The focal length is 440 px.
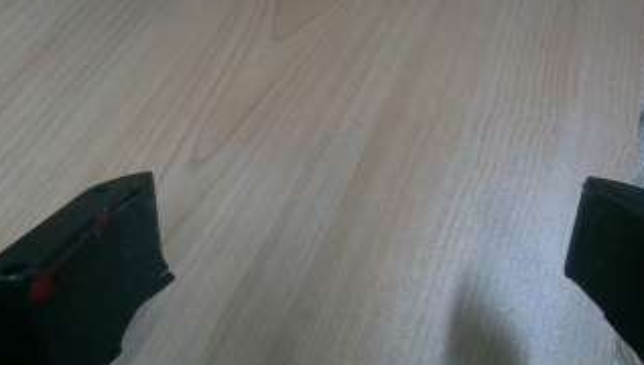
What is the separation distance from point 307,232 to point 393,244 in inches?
0.96

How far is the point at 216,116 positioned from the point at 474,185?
86 millimetres

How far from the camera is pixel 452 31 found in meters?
0.166

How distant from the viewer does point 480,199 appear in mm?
131

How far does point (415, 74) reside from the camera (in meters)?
0.156

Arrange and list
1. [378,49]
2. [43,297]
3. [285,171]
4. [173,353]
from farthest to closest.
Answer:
1. [378,49]
2. [285,171]
3. [173,353]
4. [43,297]

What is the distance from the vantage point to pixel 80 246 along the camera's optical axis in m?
0.068

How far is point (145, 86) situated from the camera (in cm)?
15.5

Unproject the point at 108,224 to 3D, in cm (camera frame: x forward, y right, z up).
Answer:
(7.5, -3.6, -0.7)

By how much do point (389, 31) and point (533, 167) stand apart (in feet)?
0.238

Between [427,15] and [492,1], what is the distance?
2.8cm

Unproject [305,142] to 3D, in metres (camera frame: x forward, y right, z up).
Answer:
(0.142, -0.005, 0.013)

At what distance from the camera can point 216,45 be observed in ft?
0.537

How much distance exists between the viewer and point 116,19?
17.2 cm

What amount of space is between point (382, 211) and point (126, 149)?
84 mm

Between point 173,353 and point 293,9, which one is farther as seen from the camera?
point 293,9

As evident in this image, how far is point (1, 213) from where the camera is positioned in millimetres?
131

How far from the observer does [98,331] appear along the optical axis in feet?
0.239

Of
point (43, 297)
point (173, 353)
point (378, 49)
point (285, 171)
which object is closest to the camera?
point (43, 297)

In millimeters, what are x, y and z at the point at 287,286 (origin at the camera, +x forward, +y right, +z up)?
(120, -9, -28)

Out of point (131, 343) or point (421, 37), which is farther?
point (421, 37)

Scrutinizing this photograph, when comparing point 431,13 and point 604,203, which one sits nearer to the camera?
point 604,203

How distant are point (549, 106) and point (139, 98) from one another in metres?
0.140
